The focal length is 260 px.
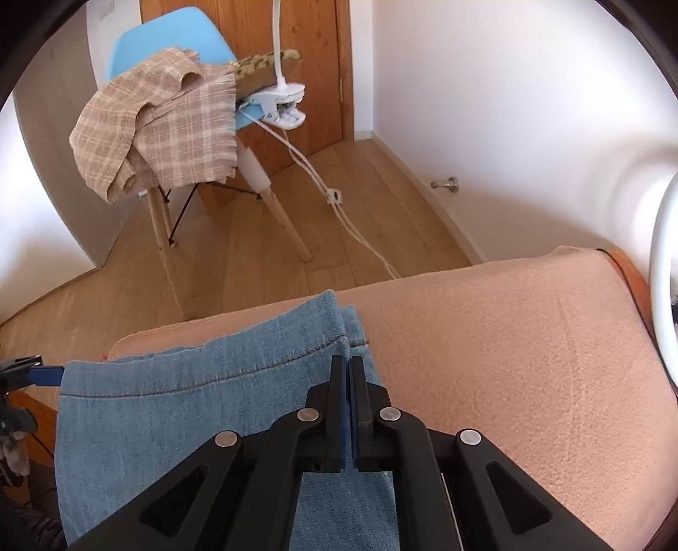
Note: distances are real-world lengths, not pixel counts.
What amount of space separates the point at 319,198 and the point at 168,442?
2.821 feet

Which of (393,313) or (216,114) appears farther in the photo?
(216,114)

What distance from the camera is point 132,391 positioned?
120mm

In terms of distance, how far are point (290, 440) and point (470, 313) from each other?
13.7 centimetres

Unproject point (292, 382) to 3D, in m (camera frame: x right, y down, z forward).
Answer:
(-0.024, 0.045, 0.125)

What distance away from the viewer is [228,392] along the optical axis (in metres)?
0.122

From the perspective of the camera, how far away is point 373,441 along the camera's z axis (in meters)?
0.070

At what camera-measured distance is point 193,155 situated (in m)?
0.281

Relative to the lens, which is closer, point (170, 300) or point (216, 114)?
point (216, 114)

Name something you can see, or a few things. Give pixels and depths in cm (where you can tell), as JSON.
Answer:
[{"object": "peach blanket", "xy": [509, 348], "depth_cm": 13.8}, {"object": "blue chair", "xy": [173, 29]}, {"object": "pants", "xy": [204, 407], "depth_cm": 11.7}]

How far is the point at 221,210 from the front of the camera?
868 millimetres

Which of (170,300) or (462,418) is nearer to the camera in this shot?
(462,418)

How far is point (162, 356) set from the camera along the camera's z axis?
14.0cm

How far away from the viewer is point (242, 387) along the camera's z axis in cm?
12.3

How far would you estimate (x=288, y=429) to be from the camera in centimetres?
6.9

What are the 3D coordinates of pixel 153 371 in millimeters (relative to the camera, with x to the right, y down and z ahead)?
(-120, 51, 130)

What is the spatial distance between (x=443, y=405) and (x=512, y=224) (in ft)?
1.684

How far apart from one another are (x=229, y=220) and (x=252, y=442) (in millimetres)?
890
